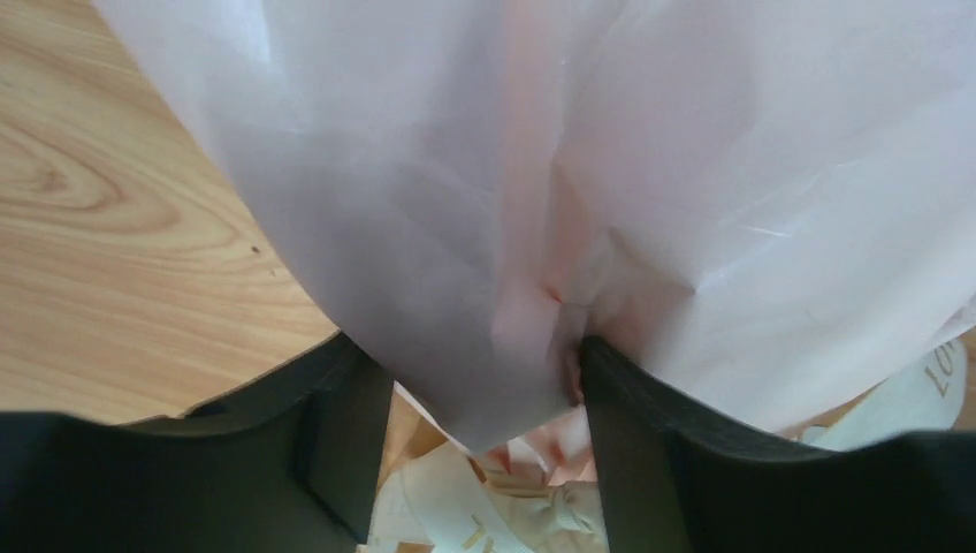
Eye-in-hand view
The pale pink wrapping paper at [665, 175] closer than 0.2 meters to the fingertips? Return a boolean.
True
